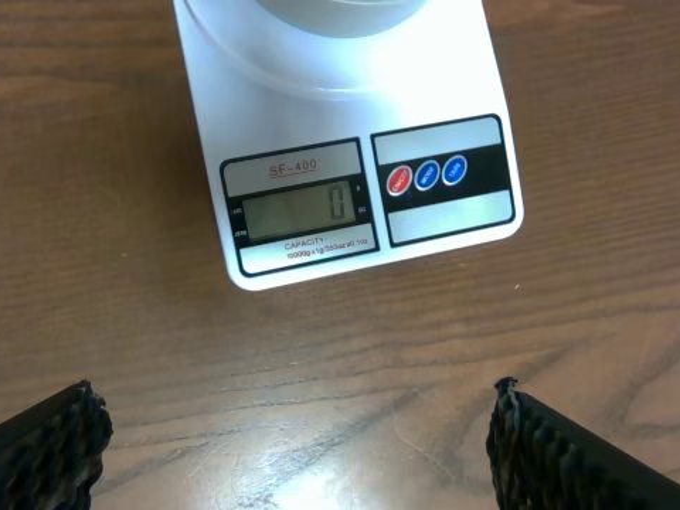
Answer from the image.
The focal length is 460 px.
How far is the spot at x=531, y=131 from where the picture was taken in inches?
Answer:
10.4
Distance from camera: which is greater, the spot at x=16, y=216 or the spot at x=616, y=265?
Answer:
spot at x=616, y=265
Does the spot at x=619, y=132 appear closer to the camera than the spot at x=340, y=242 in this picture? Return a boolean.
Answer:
false
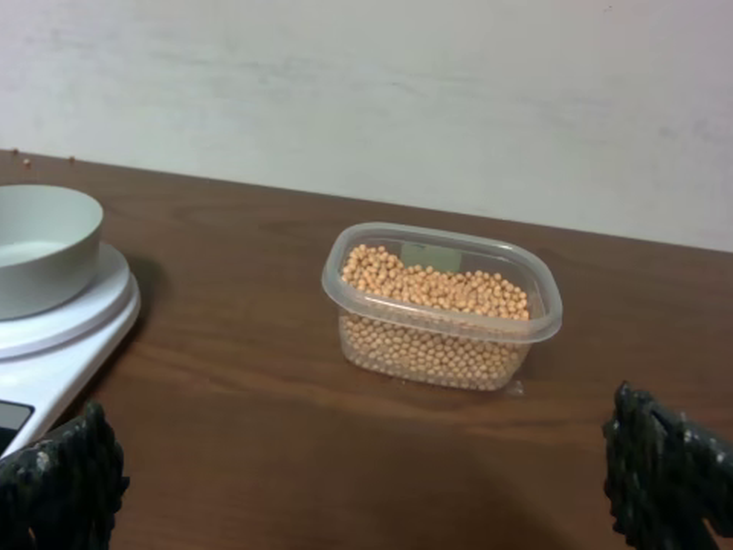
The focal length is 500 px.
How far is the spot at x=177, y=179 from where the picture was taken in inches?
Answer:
24.0
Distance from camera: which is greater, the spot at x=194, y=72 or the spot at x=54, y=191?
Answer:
spot at x=194, y=72
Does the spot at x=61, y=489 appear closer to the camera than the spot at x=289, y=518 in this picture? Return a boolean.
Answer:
true
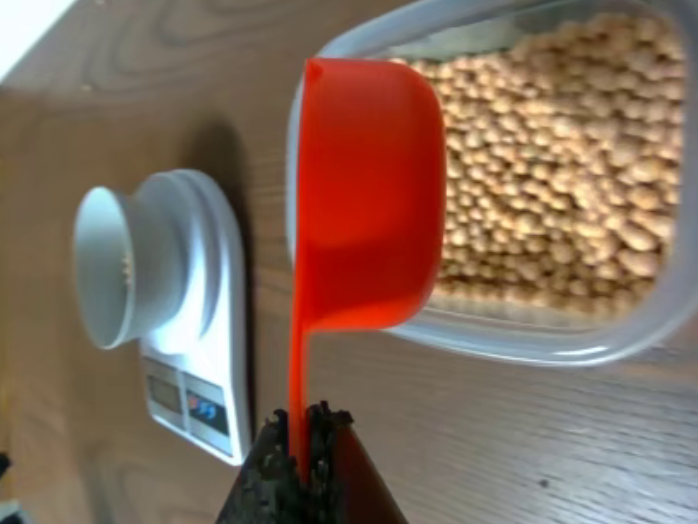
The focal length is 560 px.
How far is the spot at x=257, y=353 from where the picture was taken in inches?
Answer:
15.7
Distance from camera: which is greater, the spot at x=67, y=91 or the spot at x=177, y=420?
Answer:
spot at x=67, y=91
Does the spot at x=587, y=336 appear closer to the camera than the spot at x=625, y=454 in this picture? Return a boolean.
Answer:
true
